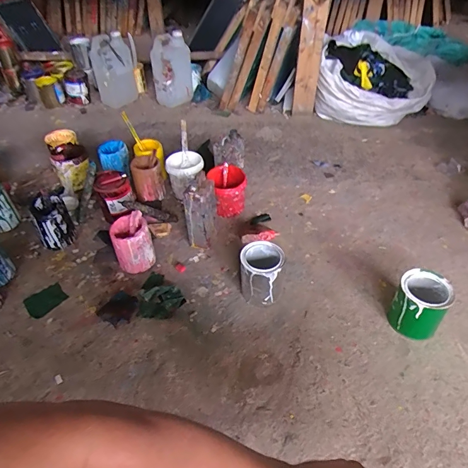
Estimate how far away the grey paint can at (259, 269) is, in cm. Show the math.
Endpoints: (262, 240), (262, 305)
Physical size: about 16.5 cm
Size in pixels = 305 - 240 = 65 px
Focal length: about 360 px
Distance from the camera = focal length * physical size / size in pixels = 360 * 16.5 / 65 = 91.4 cm
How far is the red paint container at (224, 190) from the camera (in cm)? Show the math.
Endpoints: (226, 163), (226, 217)
Physical size: about 17.9 cm
Size in pixels = 217 - 163 = 54 px
Distance from the camera = focal length * physical size / size in pixels = 360 * 17.9 / 54 = 119.3 cm
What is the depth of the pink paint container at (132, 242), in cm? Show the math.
Endpoints: (123, 216), (142, 272)
Physical size: about 16.7 cm
Size in pixels = sqrt((142 - 123)^2 + (272 - 216)^2) = 59 px
Distance from the camera = focal length * physical size / size in pixels = 360 * 16.7 / 59 = 101.9 cm
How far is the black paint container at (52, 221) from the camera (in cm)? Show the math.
Endpoints: (40, 193), (63, 248)
Physical size: about 18.1 cm
Size in pixels = sqrt((63 - 40)^2 + (248 - 193)^2) = 60 px
Distance from the camera = focal length * physical size / size in pixels = 360 * 18.1 / 60 = 108.6 cm
